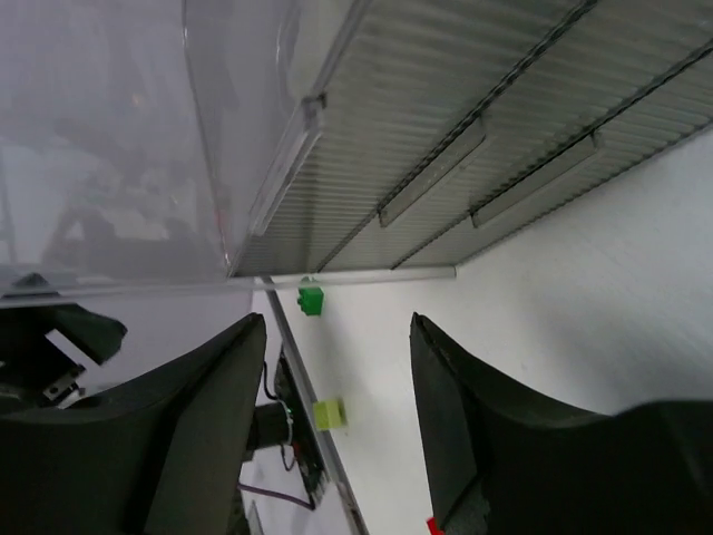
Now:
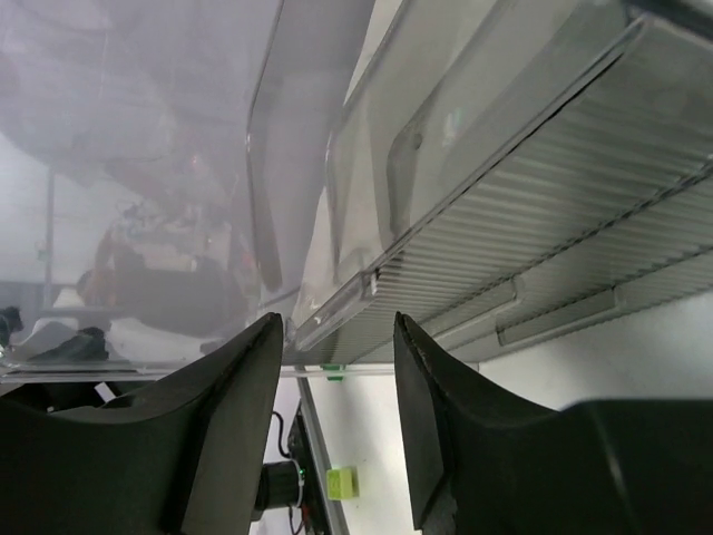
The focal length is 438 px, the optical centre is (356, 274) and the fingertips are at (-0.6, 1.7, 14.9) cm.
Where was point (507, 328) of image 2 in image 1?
[481, 207]
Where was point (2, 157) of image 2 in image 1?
out of view
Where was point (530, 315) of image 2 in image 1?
[506, 185]
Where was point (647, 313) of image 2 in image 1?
[628, 176]
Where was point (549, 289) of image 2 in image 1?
[522, 132]
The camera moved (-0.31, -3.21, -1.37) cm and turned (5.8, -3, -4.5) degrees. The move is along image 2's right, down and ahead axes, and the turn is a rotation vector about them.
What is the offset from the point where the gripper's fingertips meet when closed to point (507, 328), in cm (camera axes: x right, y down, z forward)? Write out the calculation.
Same point in image 1: (481, 207)
Lens distortion: small
Without the rotation = (481, 207) rotated by (-5.8, 3, 4.5) degrees = (508, 262)
Parallax in y = 262 − 328 = -66 px
Pixels from centre = 262 − 274 = -12 px
Depth = (focal length × move down − pixels from centre × move ahead) ÷ parallax = (438 × (-3.21) − (-12) × (-1.37)) ÷ (-66) = (-1405.98 − 16.44) ÷ (-66) = -1422.42 ÷ (-66) = 21.6 cm
Right of the camera = (x − centre x) × depth ÷ focal length = (507 − 356) × 21.6 ÷ 438 = 7.4 cm
Down from the camera = (y − centre y) × depth ÷ focal length = (328 − 274) × 21.6 ÷ 438 = 2.7 cm
Offset = (right, down, depth) − fingertips = (7.4, 2.7, 21.6) − (-0.6, 1.7, 14.9) = (8.0, 1.0, 6.7) cm
Between the fingers? no
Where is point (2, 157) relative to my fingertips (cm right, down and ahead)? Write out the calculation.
Same point in image 1: out of view, so can't triangulate
Estimated depth ≈ 23.2 cm
Right of the camera ≈ -19.0 cm
Down from the camera ≈ -6.3 cm
Offset = (right, down, depth) − fingertips = (-19.0, -6.3, 23.2) − (-0.6, 1.7, 14.9) = (-18.4, -8.0, 8.3) cm
Between the fingers? no
